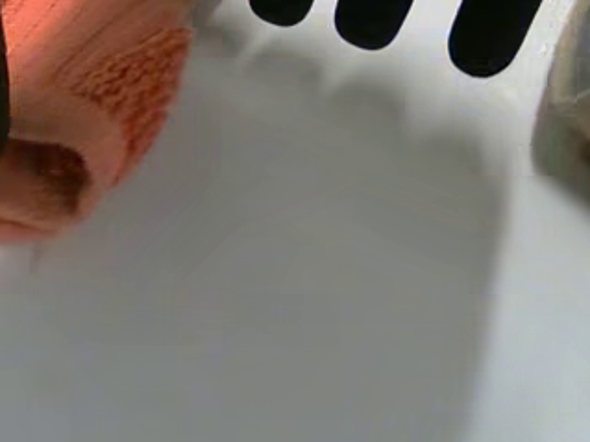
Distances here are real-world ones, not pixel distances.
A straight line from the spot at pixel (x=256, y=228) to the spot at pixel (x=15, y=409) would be 6 cm long.
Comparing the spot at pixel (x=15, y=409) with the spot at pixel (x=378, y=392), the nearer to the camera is the spot at pixel (x=15, y=409).
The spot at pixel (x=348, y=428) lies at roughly 14 cm from the camera.
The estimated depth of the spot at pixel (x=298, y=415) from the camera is 14 cm.
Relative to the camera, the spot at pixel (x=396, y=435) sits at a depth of 15 cm.
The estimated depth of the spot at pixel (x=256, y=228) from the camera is 16 cm.
